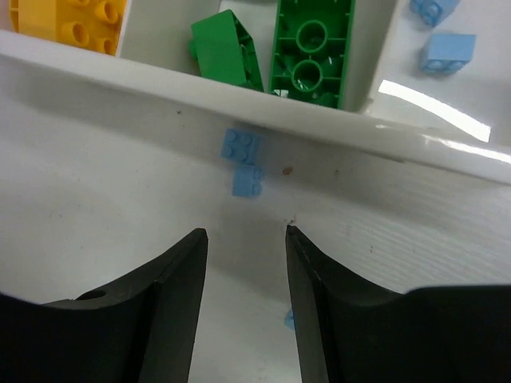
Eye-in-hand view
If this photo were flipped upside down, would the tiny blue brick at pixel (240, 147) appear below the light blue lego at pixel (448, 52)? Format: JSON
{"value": "no"}

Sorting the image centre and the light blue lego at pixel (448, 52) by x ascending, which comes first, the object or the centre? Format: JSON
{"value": "the centre"}

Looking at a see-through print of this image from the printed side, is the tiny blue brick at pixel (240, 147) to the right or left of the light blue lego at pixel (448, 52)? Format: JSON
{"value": "left"}

